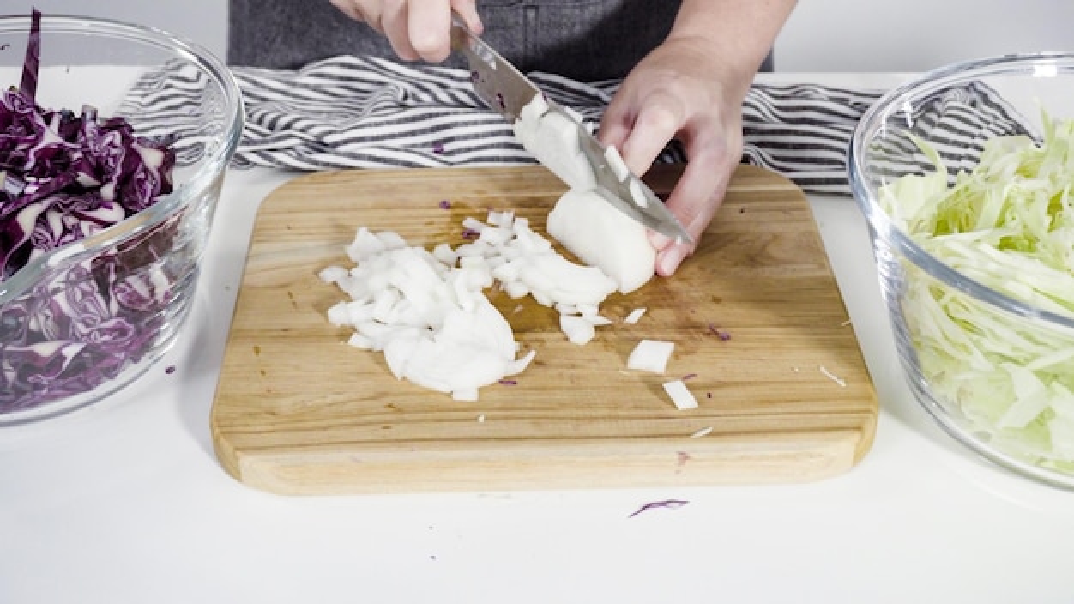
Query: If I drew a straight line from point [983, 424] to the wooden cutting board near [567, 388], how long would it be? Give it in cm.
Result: 24.7 cm
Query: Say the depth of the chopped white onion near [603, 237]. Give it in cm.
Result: 125.8 cm
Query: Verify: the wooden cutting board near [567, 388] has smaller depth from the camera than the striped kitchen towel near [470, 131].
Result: yes
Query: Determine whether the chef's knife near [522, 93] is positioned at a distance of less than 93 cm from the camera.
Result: no
